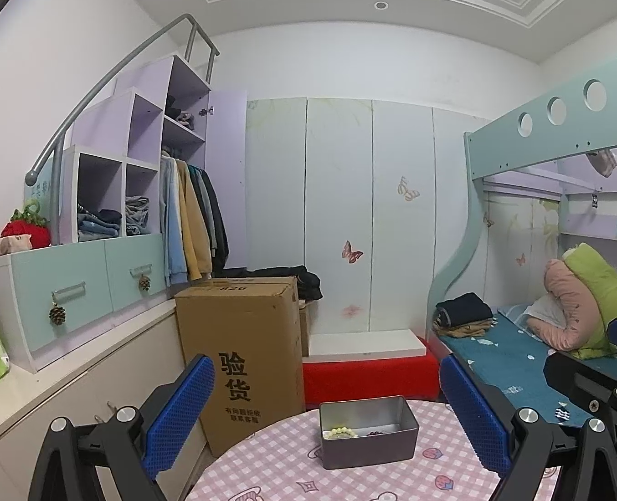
From the camera, how far is the counter seen at (x=127, y=363) (centimetres)? 68.4 centimeters
From the camera, how far is the spot at pixel (x=288, y=217) (centimetres)? 168.0 centimeters
From the camera, how far is the spot at pixel (x=562, y=186) (centimetres)? 148.2 centimeters
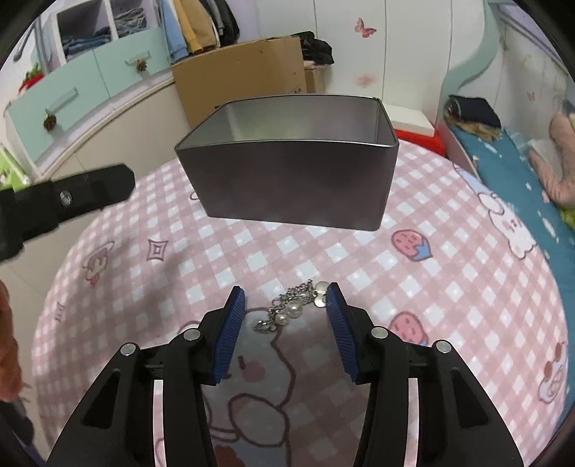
From the camera, how far is the tin seen at (x=291, y=183) (centimetres)? 13.4 centimeters
From the camera, how far is the spot at pixel (x=149, y=197) (centimetres)? 22.1 centimeters
From the camera, how far is the spot at pixel (x=248, y=357) (centimetres)? 11.1 centimeters
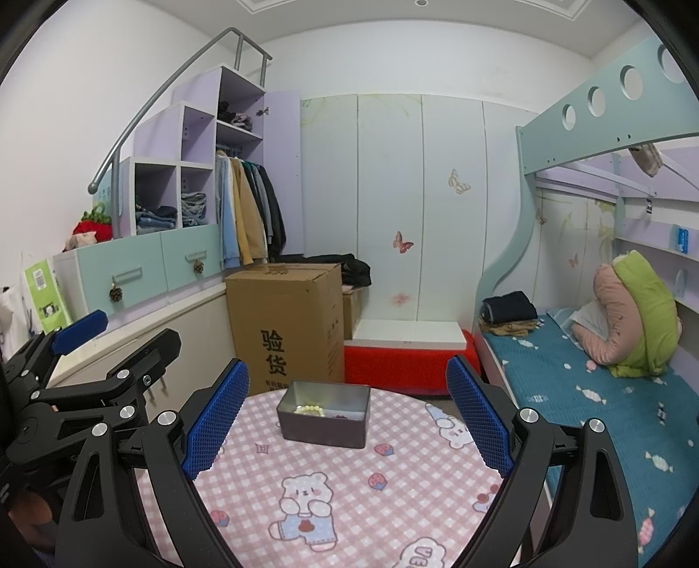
From the camera, how far is the spot at pixel (x=451, y=268) (centimetres)? 159.2 centimeters
From the camera, how far is the spot at pixel (x=536, y=188) (centimetres)? 129.9 centimeters
From the camera, how far is the spot at pixel (x=427, y=192) (centimetres)? 150.0 centimeters
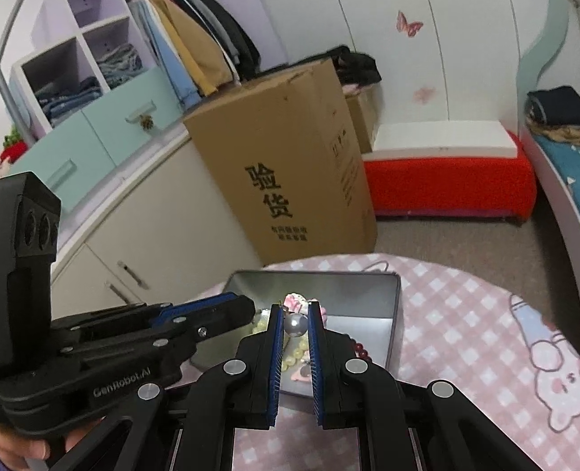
From the camera, how far is the spot at pixel (x=79, y=290) (centimetres)? 57.1 centimeters
From the camera, how far is the pearl-like ball seen at (x=297, y=324) (centimetres)? 11.9 centimeters
From the camera, how far is the open metal tin seen at (x=356, y=284) (centimetres)? 20.1 centimeters
